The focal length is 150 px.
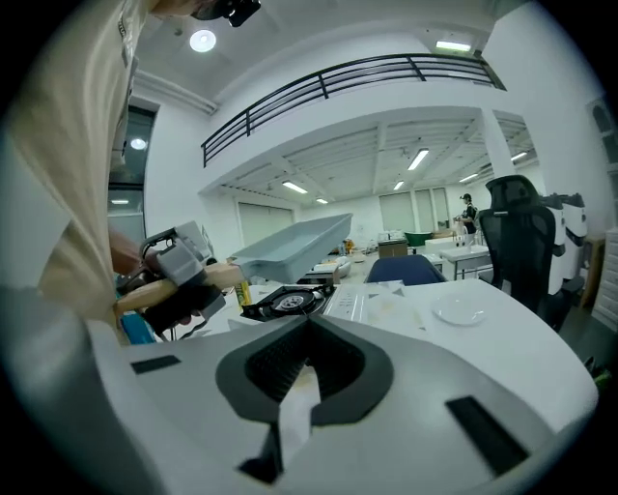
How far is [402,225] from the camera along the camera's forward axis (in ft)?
17.891

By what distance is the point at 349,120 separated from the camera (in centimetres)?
143.8

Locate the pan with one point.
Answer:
(290, 247)

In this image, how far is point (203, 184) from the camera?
2648 millimetres

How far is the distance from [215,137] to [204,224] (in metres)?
2.040

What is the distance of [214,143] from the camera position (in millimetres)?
2599

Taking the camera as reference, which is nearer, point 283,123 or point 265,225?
point 283,123

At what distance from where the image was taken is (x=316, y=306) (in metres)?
0.352

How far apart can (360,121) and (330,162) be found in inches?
65.71

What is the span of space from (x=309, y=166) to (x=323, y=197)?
2.427m

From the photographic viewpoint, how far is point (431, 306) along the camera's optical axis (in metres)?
0.339

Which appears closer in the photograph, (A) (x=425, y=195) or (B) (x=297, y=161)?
(B) (x=297, y=161)

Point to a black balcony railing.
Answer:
(338, 82)

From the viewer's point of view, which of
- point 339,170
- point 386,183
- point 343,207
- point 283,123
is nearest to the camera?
point 283,123

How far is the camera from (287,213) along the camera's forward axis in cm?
608.0

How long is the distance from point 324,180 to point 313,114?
2.721 meters

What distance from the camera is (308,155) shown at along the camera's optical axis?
266.3 cm

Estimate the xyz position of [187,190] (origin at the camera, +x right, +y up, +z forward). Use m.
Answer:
(-2.630, 1.171, 2.522)

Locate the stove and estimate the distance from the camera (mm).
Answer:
(290, 302), 390 mm

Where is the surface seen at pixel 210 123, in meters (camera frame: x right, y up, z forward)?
(-2.627, 3.224, 2.742)
